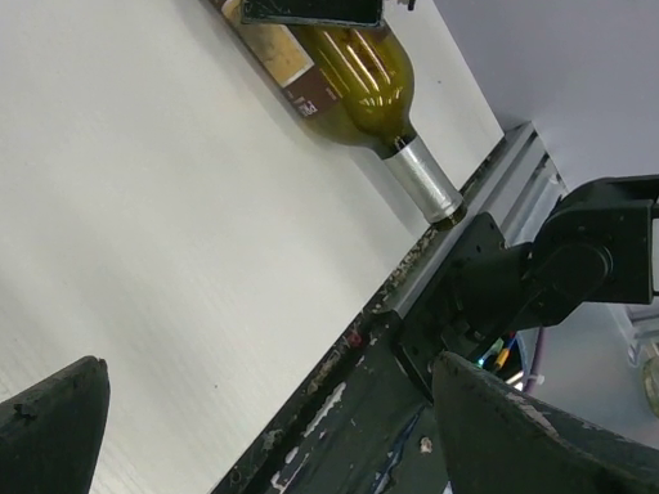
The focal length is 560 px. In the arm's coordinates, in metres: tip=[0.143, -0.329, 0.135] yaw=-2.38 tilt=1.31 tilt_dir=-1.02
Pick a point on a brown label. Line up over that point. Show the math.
Brown label: at (277, 49)
Where the gripper would land: (92, 420)
Offset right in the picture: about 0.076 m
Offset up in the picture: about 0.225 m
Picture right, in the arm's axes = (cos(yaw), sin(yaw)) = (cos(-2.38), sin(-2.38)) = (-0.724, -0.690)
Picture up, in the arm's axes = (-sin(yaw), cos(yaw)) = (0.690, -0.724)
Move = offset right * picture right + offset up * picture up = 0.076 * (-0.724, -0.690) + 0.225 * (0.690, -0.724) = (0.100, -0.215) m
New position = tip + move = (0.143, -0.329) + (0.100, -0.215) = (0.243, -0.544) m
Length of the move = sqrt(0.100^2 + (-0.215)^2) = 0.237 m
Lined up already (within 0.02 m)? 0.237 >= 0.02, so no
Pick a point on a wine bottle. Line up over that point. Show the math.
Wine bottle: at (337, 68)
Where the gripper would land: (92, 420)
Offset right in the picture: about 0.106 m
Offset up in the picture: about 0.213 m
Picture right, in the arm's axes = (cos(yaw), sin(yaw)) = (cos(-2.38), sin(-2.38)) = (-0.724, -0.690)
Picture up, in the arm's axes = (-sin(yaw), cos(yaw)) = (0.690, -0.724)
Move = offset right * picture right + offset up * picture up = 0.106 * (-0.724, -0.690) + 0.213 * (0.690, -0.724) = (0.070, -0.227) m
New position = tip + move = (0.143, -0.329) + (0.070, -0.227) = (0.213, -0.556) m
Length of the move = sqrt(0.070^2 + (-0.227)^2) = 0.238 m
Lined up already (within 0.02 m)? 0.238 >= 0.02, so no
